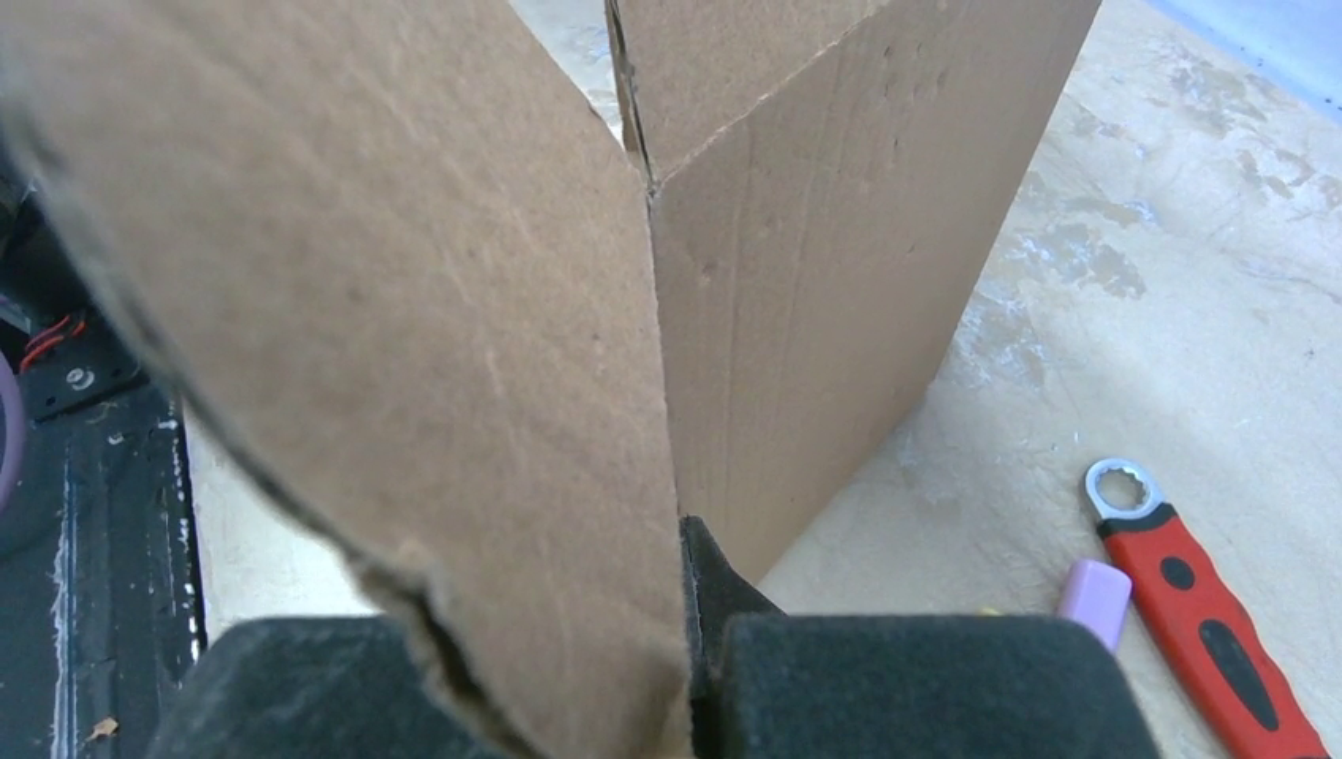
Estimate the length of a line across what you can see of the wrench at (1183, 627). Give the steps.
Real size ≈ 3.7 cm
Edge pixels: (1155, 644), (1235, 597)
Apparent size = sqrt((1235 - 1155)^2 + (644 - 597)^2) = 93 px
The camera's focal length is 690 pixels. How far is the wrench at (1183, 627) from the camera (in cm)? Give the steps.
Depth = focal length * real size / apparent size = 690 * 3.7 / 93 = 27.5 cm
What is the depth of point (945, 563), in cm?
31.5
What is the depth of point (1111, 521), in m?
0.31
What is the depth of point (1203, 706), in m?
0.27
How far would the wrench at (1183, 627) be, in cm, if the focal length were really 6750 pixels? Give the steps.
Depth = focal length * real size / apparent size = 6750 * 3.7 / 93 = 268.5 cm
